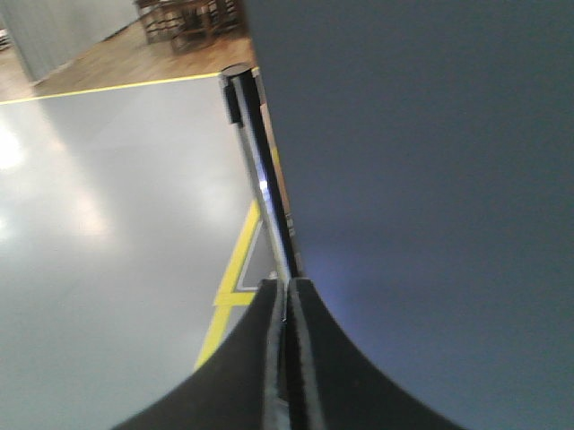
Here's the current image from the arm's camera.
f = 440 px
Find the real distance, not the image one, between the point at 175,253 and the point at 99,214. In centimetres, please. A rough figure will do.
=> 60 cm
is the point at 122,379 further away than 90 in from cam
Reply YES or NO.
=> NO
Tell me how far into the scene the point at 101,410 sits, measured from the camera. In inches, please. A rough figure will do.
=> 55 in
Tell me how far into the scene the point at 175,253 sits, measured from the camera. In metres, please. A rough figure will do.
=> 1.90 m
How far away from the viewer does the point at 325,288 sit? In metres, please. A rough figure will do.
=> 0.53 m
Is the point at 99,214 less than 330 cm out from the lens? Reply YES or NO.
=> YES
